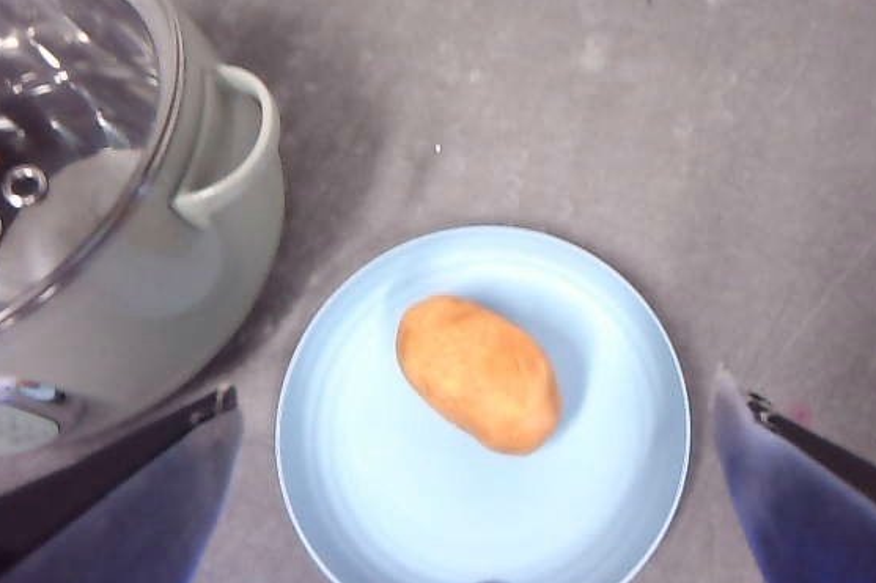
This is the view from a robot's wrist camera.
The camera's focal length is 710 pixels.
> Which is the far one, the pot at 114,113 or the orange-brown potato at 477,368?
The pot.
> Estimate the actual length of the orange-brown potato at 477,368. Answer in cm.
Roughly 8.7 cm.
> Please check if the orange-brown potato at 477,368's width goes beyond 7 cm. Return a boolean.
False
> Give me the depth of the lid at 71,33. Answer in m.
Roughly 0.390 m.
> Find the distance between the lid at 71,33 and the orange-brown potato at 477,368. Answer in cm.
Roughly 29.2 cm.
